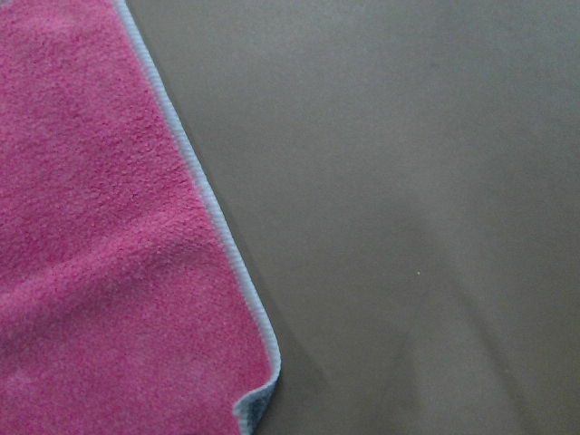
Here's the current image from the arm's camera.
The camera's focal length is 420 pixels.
What's the distance to point (26, 316) from the camera position? Use a full sentence.
Point (26, 316) appears at a camera distance of 18.8 centimeters.
What is the distance between the camera and point (267, 198)? Use a full sentence.
The range from the camera to point (267, 198) is 19.1 centimeters.
how far between point (267, 198) and point (485, 104)
Use a full sentence.
The direct distance between point (267, 198) and point (485, 104) works out to 10.7 centimeters.
Depth of point (110, 261) from the viewer? Use a full sentence.
The depth of point (110, 261) is 18.8 centimeters.
Tell me if point (94, 116) is beyond 8.6 centimeters from the camera.
yep
